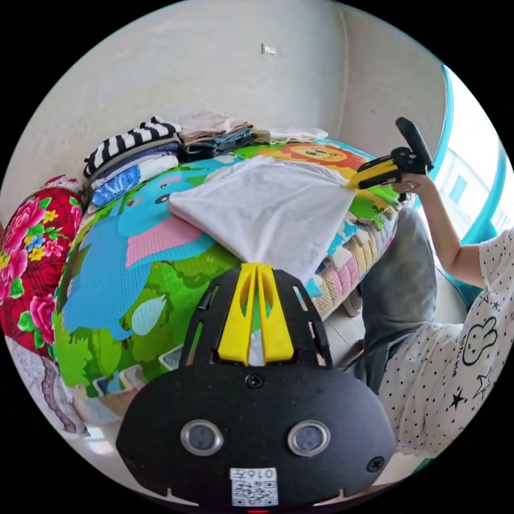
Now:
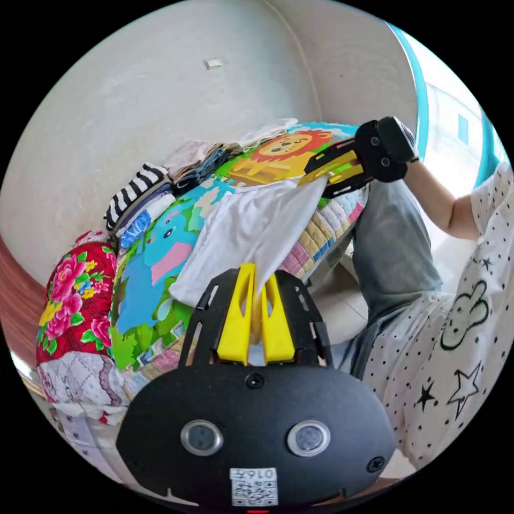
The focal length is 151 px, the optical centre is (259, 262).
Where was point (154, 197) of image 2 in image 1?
[154, 153]
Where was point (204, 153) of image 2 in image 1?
[231, 127]
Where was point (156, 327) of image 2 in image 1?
[127, 343]
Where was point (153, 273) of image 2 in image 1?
[130, 248]
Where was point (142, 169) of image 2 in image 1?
[149, 121]
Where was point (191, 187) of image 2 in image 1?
[202, 157]
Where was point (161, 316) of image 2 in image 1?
[139, 327]
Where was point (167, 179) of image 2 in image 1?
[177, 138]
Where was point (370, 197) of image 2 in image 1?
[398, 230]
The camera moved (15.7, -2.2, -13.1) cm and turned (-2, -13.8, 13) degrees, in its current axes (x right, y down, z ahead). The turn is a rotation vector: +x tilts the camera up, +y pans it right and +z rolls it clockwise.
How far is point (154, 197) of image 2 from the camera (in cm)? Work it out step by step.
In image 1: (154, 153)
Lens distortion: too large to triangulate
Estimated depth ≈ 68.4 cm
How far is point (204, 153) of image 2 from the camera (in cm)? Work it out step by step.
In image 1: (231, 127)
Lens distortion: too large to triangulate
Estimated depth ≈ 67.1 cm
